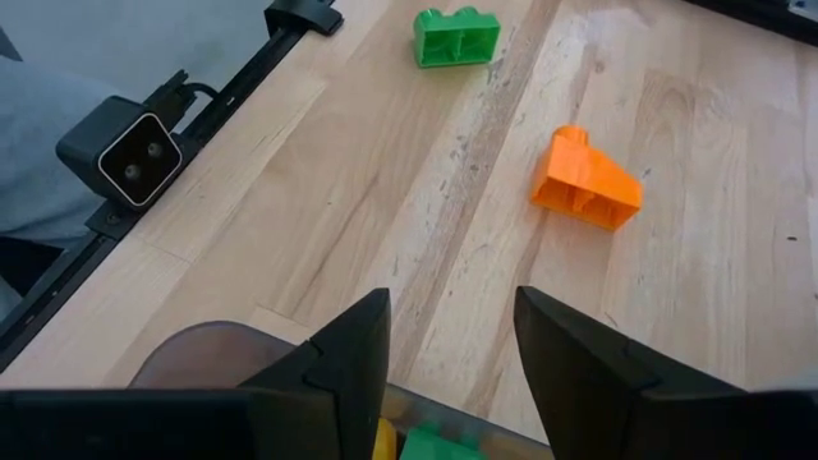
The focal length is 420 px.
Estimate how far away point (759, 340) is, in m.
0.26
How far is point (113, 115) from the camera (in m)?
0.22
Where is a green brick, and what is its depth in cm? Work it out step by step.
Position in the image: (455, 38)
Edges: (415, 39), (498, 33)
Size in the image = √((498 − 415)² + (39 − 33)²) = 83 px
True size ≈ 6.6 cm
Depth = focal length × true size ÷ size in the image = 420 × 6.6 ÷ 83 = 33.4 cm
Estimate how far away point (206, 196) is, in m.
0.26
